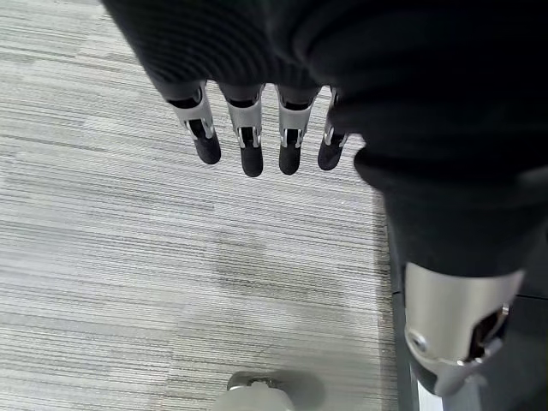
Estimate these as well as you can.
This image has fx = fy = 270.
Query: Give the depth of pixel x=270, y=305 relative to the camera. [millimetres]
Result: 530 millimetres
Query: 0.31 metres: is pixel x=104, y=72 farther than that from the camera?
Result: yes
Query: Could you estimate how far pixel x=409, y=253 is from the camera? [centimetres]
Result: 6.9 centimetres
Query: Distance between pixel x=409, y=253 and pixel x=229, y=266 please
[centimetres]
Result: 50.5 centimetres
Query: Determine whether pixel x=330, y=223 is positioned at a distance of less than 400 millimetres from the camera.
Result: no
